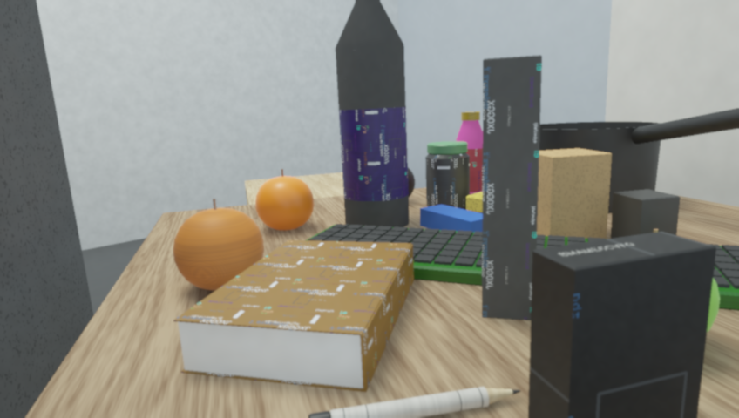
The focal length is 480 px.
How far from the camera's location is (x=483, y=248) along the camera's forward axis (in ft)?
1.13

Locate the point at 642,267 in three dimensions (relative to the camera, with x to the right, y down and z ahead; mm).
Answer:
(113, 24, 197)

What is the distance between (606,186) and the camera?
1.701 ft

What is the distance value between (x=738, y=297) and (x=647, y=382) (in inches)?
7.82

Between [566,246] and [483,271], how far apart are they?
0.450 ft

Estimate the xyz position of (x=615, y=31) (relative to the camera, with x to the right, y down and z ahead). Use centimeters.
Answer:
(49.6, -35.8, 96.2)

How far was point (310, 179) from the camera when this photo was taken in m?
1.90

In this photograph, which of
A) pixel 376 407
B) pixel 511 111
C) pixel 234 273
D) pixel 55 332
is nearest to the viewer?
pixel 376 407

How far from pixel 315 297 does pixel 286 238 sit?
0.29 meters

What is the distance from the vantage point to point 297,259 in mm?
401

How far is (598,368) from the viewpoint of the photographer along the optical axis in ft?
0.66

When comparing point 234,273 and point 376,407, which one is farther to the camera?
point 234,273

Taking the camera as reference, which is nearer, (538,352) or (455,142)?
(538,352)

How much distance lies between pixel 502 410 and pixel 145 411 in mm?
194

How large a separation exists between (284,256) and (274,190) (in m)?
0.21

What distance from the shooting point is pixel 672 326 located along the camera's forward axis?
0.21 meters

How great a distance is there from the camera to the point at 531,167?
1.067ft

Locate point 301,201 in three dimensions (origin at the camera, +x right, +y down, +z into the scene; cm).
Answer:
(-8.7, -1.0, 61.5)

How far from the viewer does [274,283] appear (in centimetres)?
34.7

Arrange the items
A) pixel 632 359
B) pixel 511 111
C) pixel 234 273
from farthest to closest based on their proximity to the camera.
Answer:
1. pixel 234 273
2. pixel 511 111
3. pixel 632 359

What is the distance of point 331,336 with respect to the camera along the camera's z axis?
27.1cm

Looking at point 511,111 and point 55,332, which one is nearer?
point 511,111

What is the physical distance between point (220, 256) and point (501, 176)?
0.24 meters
